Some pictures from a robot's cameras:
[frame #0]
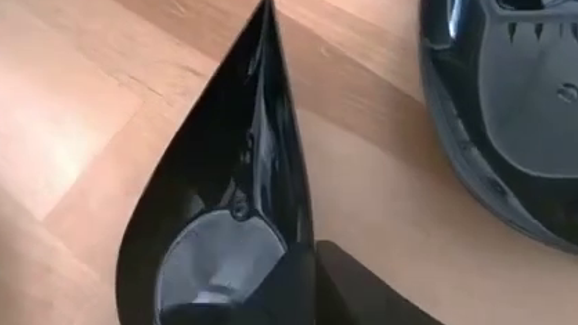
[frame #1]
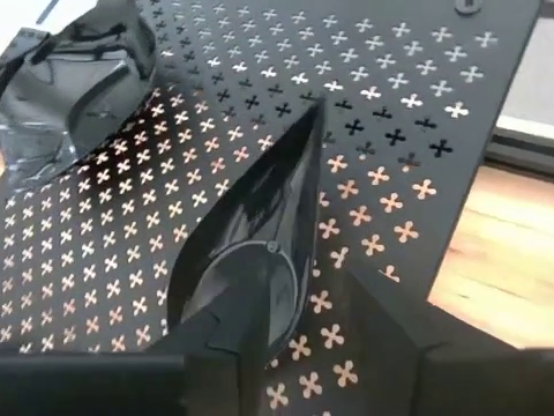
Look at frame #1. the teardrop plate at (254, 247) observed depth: 130 mm
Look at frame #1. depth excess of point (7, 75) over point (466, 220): 228 mm
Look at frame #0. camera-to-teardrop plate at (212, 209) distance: 119 mm
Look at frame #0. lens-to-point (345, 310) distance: 74 mm
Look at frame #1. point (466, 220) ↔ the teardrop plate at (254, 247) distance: 178 mm
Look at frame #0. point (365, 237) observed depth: 119 mm
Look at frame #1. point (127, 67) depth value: 164 mm
